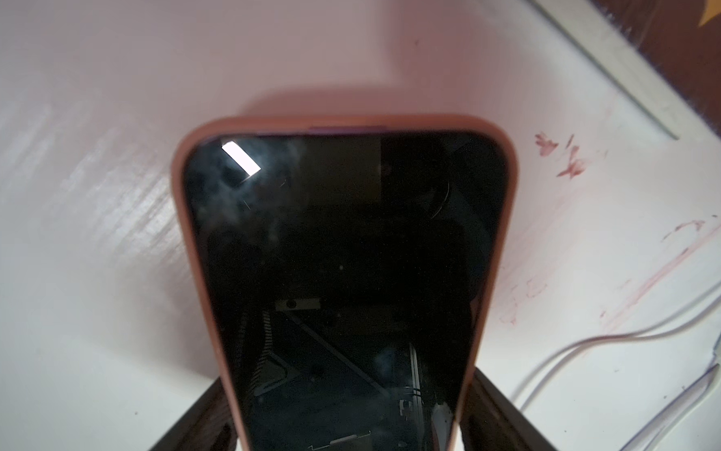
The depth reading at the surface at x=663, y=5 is 7.3 cm.
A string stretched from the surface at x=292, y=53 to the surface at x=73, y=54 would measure 4.9 cm.
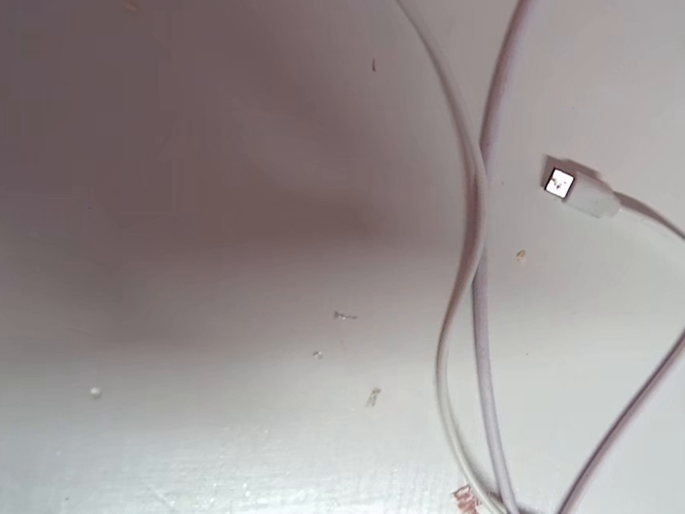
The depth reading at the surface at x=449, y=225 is 16.2 cm.
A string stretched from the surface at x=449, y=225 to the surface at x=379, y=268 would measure 2.5 cm.
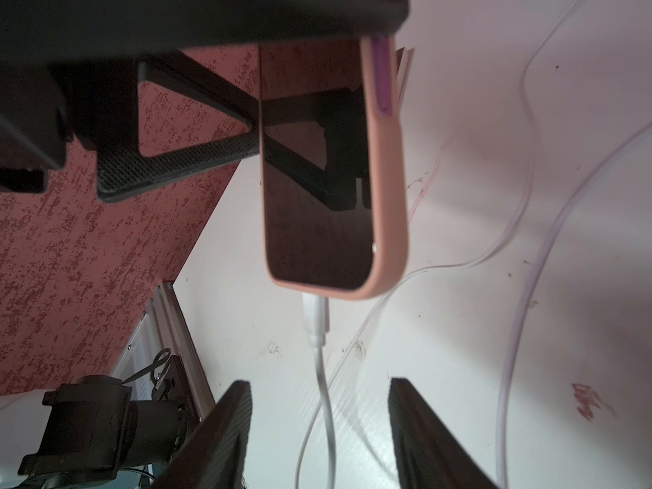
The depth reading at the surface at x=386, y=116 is 6.5 cm.
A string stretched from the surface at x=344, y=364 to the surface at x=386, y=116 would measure 22.0 cm.
